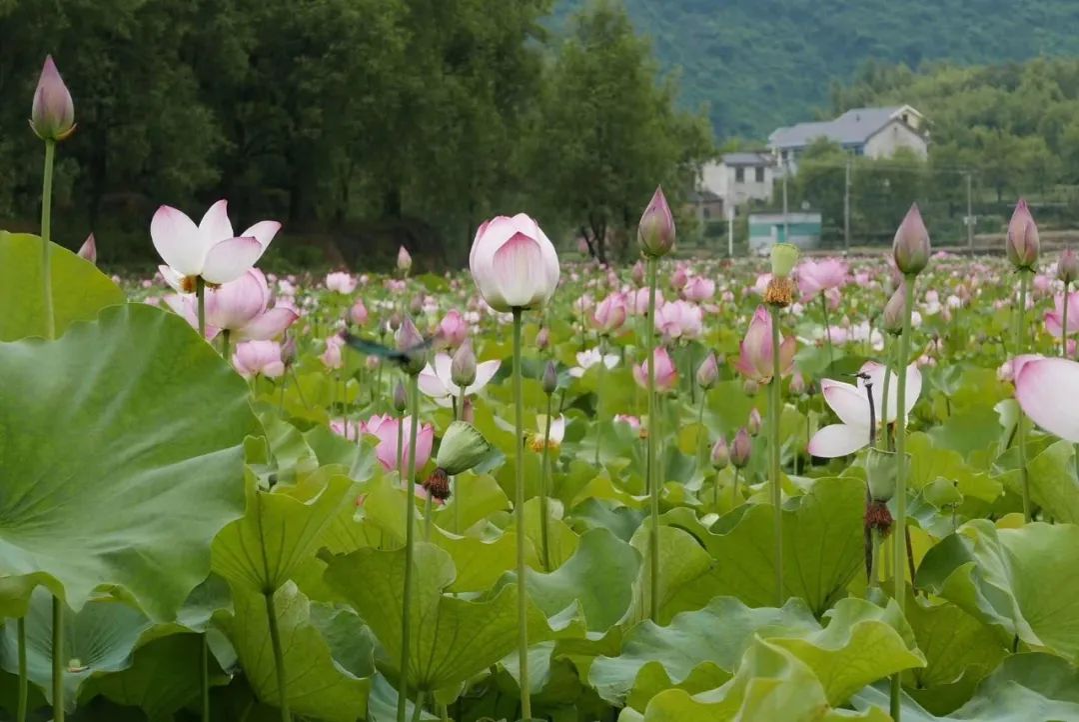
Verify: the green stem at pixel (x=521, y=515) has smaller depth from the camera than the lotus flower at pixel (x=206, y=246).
Yes.
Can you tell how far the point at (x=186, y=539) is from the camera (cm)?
266.8 centimetres.
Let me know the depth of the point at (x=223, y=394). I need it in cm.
286.9 centimetres.
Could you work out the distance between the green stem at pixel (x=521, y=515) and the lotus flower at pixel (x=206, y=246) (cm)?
98.2 centimetres.
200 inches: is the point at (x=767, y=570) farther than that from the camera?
No.
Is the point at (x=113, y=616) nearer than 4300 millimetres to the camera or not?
Yes.
